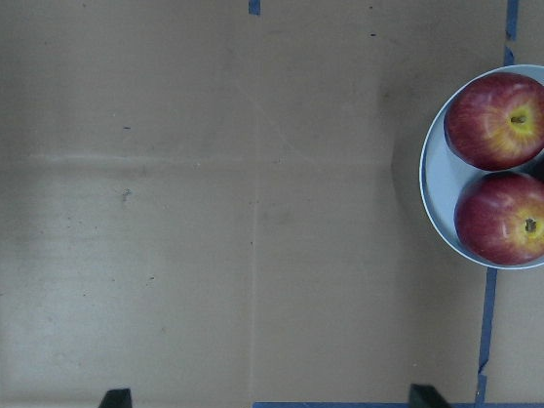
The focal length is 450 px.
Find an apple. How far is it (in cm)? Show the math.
Pixel: (495, 117)
Endpoints: (493, 72), (493, 170)
Apparent span = 170 - 72 = 98 px
Actual span ≈ 7.8 cm
Distance from the camera = focal length * actual span / apparent span = 450 * 7.8 / 98 = 35.8 cm
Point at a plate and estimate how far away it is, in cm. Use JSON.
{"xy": [445, 175], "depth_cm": 41.7}
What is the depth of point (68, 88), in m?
0.408
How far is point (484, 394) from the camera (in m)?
0.452
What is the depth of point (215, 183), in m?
0.421
